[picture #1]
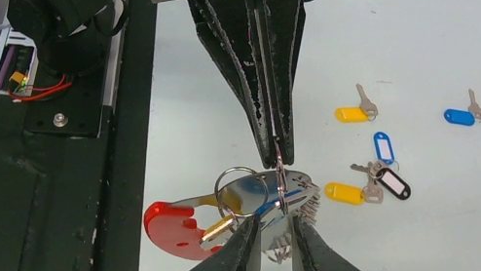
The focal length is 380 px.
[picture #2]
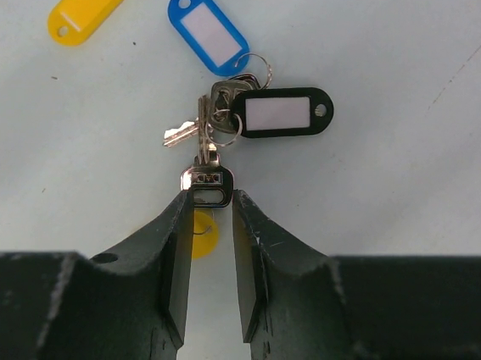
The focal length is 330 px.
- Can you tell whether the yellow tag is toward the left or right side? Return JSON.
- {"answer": "left"}
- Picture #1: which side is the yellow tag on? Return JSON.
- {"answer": "right"}
